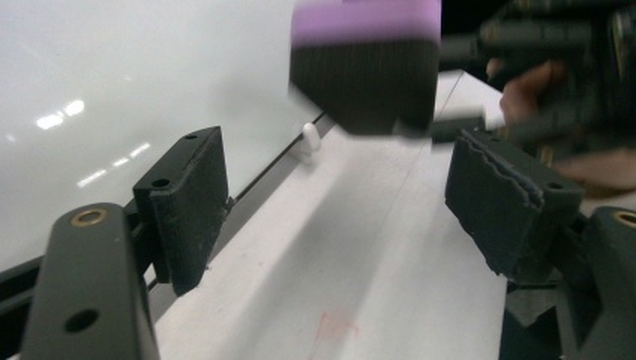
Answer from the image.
Q: How far is the point at <575, 290> from me, looking through this camera?
A: around 7.1 centimeters
Q: Between the point at <557, 264> and the point at <362, 141>, what's closest to the camera?
A: the point at <557, 264>
Q: The point at <576, 237> — depth?
A: around 7.4 centimeters
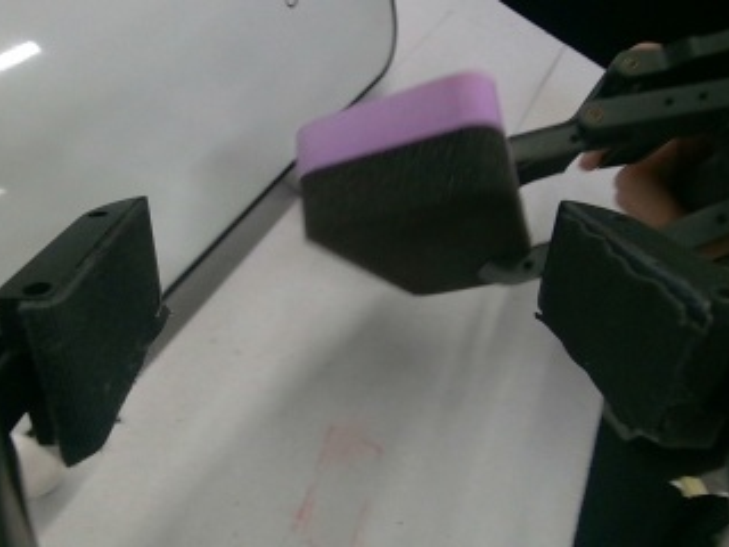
Q: How far is the point at <643, 523> from me, looking through this camera?
A: around 23.3 centimeters
Q: Between the point at <372, 420> and the eraser at <415, 206>, what's closest to the camera?
A: the eraser at <415, 206>
Q: The point at <336, 224> — depth?
A: around 14.3 centimeters
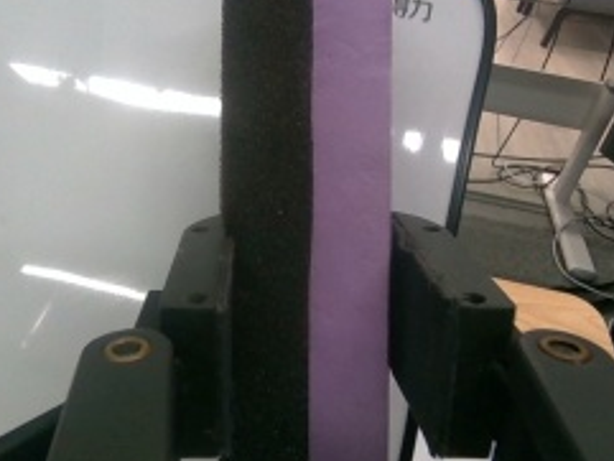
Q: How far is the purple-and-black eraser at <307, 179> from me, looking through this camera?
A: around 9.2 centimeters
Q: Between the point at <531, 98> and the point at <355, 8>, what's closest to the camera?
A: the point at <355, 8>
Q: The point at <510, 268> — depth?
A: around 161.8 centimeters
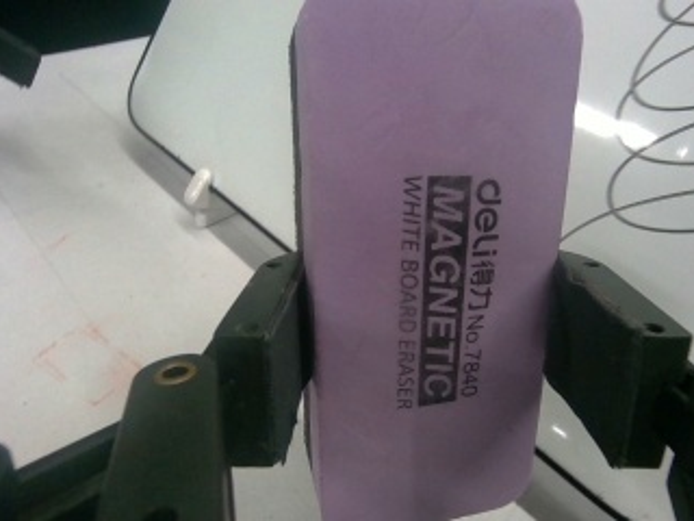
Q: How far is the point at <625, 81> from me, looking through this camera?
A: around 16.0 centimeters
Q: Between the point at <131, 168> and the point at <376, 276>, what's closest to the camera?
A: the point at <376, 276>
Q: The purple whiteboard eraser at <437, 218> — depth?
A: around 8.1 centimeters
